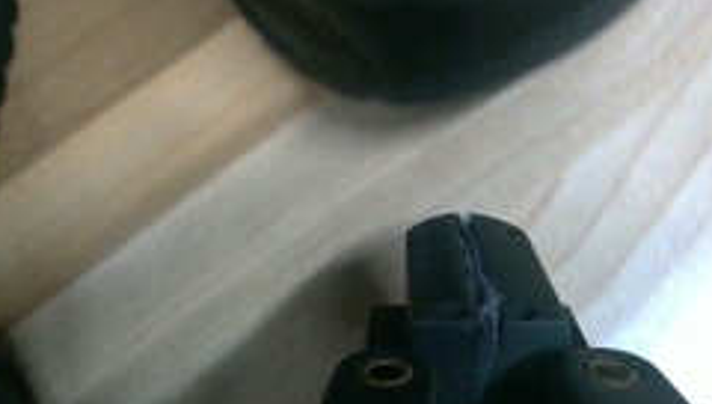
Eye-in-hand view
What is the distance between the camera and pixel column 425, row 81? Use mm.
111
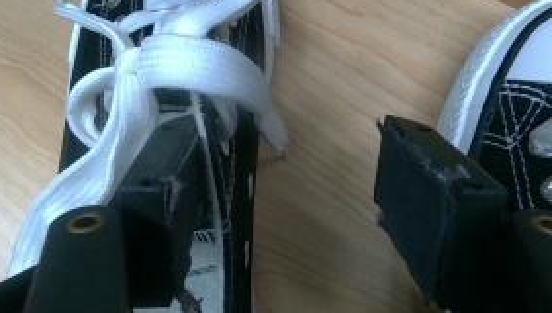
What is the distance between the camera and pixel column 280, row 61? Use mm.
203
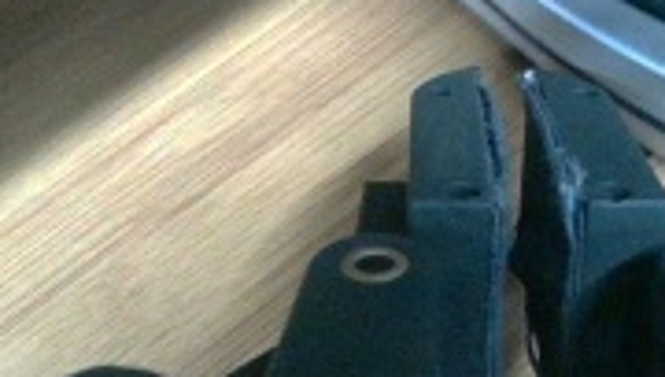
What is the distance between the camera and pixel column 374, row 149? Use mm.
129
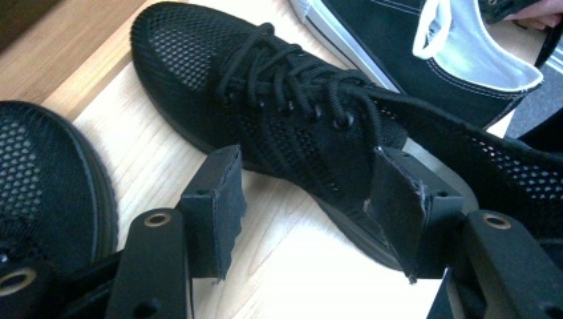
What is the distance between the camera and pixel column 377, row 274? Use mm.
211
